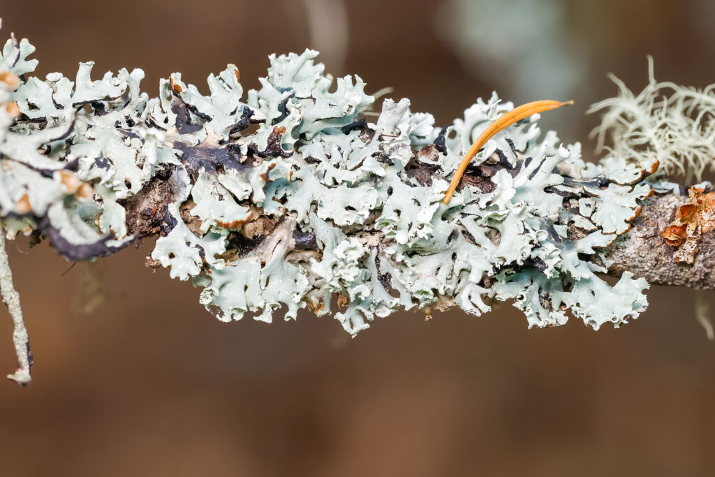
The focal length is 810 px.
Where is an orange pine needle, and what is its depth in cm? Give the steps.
Location: (496, 129)
Edge pixels: (444, 198), (572, 100)
Apparent size = sqrt((572 - 444)^2 + (198 - 100)^2) = 161 px
Real size: about 1.8 cm
Distance from the camera = focal length * real size / apparent size = 810 * 1.8 / 161 = 9.1 cm
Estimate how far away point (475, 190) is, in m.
0.088
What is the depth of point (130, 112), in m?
0.087
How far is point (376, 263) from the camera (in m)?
0.088
